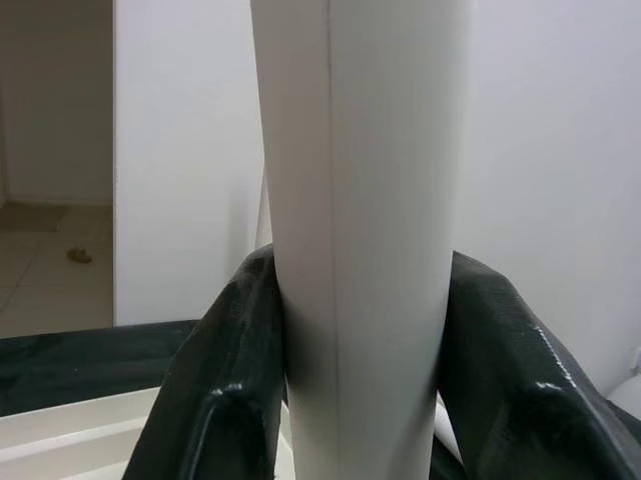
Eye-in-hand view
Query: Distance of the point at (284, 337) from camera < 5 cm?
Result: No
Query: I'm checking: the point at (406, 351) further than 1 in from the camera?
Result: Yes
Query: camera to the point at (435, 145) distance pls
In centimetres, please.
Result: 6.0 cm
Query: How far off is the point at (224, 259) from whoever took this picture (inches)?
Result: 22.9 in
